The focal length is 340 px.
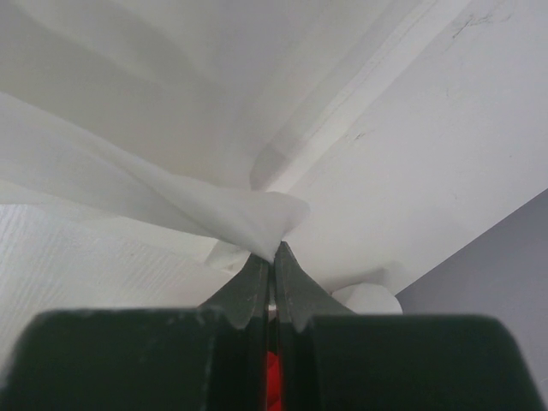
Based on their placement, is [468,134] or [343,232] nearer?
[468,134]

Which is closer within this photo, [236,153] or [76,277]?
[236,153]

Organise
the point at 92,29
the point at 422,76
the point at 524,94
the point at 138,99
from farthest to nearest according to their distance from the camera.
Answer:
the point at 524,94
the point at 422,76
the point at 138,99
the point at 92,29

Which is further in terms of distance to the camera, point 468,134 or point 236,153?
point 468,134

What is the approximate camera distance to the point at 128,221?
0.179 m

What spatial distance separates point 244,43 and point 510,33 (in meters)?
0.133

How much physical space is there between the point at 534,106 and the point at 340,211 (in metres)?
0.134

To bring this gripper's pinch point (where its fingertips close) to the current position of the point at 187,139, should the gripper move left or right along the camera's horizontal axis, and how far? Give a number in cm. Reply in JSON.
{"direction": "left", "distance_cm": 3.9}

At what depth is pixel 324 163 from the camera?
189 mm

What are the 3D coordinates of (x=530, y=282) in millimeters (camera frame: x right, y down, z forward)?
(239, 68, 310)

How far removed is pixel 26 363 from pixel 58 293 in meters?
0.210

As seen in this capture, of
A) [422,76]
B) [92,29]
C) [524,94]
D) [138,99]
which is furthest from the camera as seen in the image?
[524,94]

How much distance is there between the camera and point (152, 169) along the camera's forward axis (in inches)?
6.33

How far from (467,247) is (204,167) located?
0.316 m

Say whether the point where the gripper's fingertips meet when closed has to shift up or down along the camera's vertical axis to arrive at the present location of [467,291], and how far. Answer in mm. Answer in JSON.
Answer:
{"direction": "down", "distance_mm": 68}

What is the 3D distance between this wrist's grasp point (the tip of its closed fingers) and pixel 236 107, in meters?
0.066

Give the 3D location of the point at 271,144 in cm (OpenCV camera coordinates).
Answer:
(-0.2, -3.3, 17.0)

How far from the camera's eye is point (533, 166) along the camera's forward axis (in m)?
0.247

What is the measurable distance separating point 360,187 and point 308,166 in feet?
0.145

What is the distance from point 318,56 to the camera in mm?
145

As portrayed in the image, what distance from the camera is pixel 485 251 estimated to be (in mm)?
346

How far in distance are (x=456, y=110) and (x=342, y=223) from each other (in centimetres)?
9.8

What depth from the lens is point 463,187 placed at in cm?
24.2

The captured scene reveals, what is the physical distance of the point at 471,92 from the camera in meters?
0.182

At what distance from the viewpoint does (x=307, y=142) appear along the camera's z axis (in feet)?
0.576

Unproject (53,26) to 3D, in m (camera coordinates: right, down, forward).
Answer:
(-0.075, -0.063, 0.112)

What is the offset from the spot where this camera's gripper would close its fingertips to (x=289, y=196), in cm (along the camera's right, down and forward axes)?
(1.0, -2.5, 4.6)
